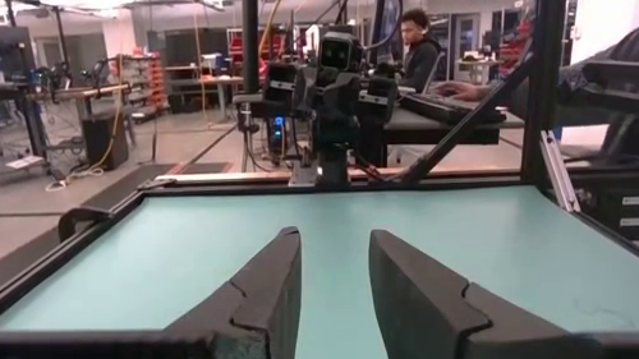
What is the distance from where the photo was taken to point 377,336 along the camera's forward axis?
346 millimetres

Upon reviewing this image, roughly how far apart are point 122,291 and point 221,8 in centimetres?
455.1

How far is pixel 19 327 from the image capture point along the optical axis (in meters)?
0.364

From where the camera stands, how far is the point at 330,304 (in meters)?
0.386

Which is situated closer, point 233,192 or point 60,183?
point 233,192

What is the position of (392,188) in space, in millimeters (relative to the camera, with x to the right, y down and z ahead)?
(114, 14, 658)

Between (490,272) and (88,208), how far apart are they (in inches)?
20.90

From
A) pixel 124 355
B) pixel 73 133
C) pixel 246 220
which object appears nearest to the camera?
pixel 124 355

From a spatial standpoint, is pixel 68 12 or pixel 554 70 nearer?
pixel 554 70

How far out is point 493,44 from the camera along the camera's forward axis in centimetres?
423.8

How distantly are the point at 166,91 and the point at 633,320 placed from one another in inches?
184.61

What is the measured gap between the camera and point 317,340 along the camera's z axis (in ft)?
1.125

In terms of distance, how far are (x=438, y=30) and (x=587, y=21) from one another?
136.5 centimetres

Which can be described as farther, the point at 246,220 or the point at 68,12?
the point at 68,12

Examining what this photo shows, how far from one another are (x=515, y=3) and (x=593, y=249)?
15.053 ft

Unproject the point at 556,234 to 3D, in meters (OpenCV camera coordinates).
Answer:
(0.278, 0.065, 0.499)

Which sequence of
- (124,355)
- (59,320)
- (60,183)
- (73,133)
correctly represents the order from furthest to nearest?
(73,133) → (60,183) → (59,320) → (124,355)

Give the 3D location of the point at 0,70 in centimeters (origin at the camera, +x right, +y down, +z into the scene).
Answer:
(-276.5, -94.1, 340.1)

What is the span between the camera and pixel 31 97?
3.569 meters

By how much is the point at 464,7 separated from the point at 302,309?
4574 mm

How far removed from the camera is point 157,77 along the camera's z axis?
14.512 feet

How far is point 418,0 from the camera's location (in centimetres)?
416.5

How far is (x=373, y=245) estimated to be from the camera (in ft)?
0.328
